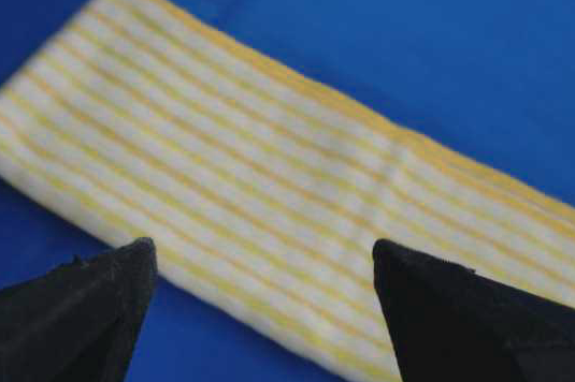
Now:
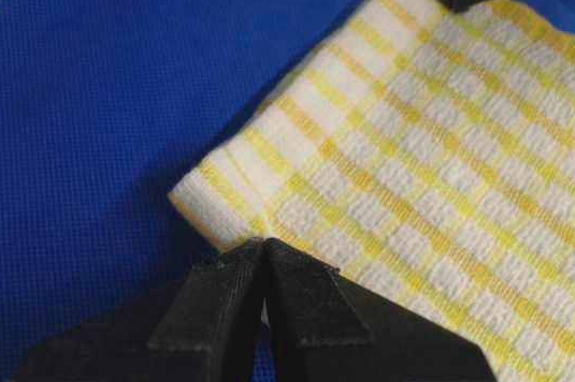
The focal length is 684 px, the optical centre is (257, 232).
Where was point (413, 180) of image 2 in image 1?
[114, 116]
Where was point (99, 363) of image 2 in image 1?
on the gripper
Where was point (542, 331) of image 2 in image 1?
[187, 187]
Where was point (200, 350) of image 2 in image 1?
on the gripper
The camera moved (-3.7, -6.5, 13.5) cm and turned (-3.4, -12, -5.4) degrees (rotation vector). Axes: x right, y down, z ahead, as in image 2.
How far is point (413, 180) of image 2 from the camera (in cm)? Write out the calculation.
In image 1: (114, 116)
Lens distortion: small
Corrected for the turn = (114, 116) rotated by (3.4, 12, 5.4) degrees = (272, 70)
Shift in x = 272 - 413 = -141 px
Pixels from centre = 272 - 257 = 15 px
Depth = (focal length * move right - pixels from centre * move ahead) / shift = (684 * (-3.7) - 15 * 13.5) / (-141) = (-2530.8 - 202.5) / (-141) = -2733.3 / (-141) = 19.4 cm
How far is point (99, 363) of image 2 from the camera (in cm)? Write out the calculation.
In image 1: it moves with the camera, so can't triangulate
Depth by eye ~ 9.1 cm
